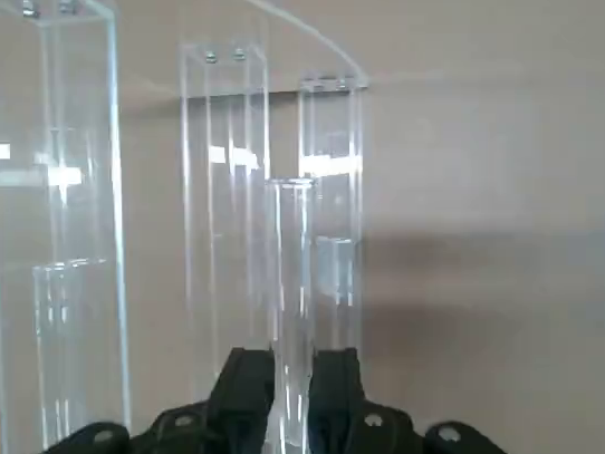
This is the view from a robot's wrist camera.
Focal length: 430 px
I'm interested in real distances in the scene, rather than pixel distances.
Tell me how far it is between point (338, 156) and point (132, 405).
about 12.0 inches

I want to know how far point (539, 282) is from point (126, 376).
about 14.8 inches

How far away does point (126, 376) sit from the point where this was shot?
about 16.4 inches

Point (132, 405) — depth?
about 16.4 inches

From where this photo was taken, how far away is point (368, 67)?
about 13.6 inches

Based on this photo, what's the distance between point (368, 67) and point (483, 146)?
about 4.3 inches

